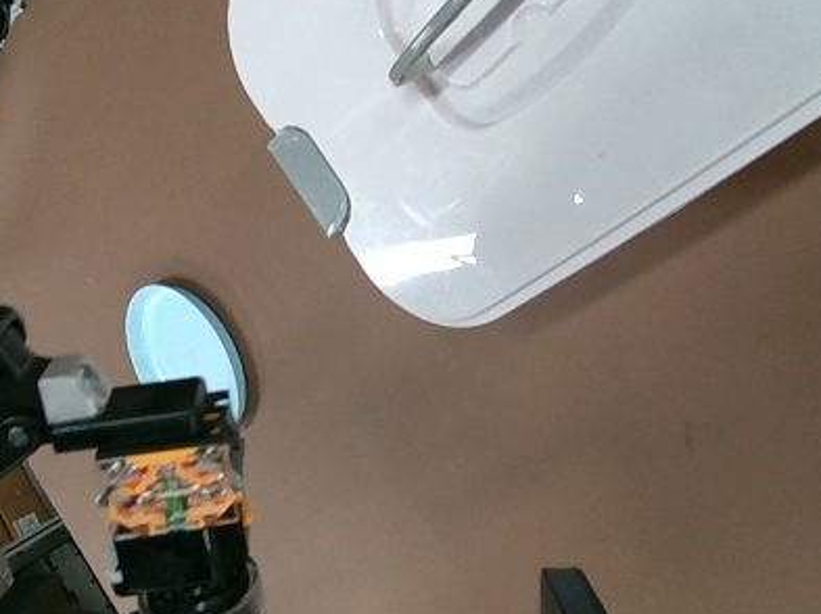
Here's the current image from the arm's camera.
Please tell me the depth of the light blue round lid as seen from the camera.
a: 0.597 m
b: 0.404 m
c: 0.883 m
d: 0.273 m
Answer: c
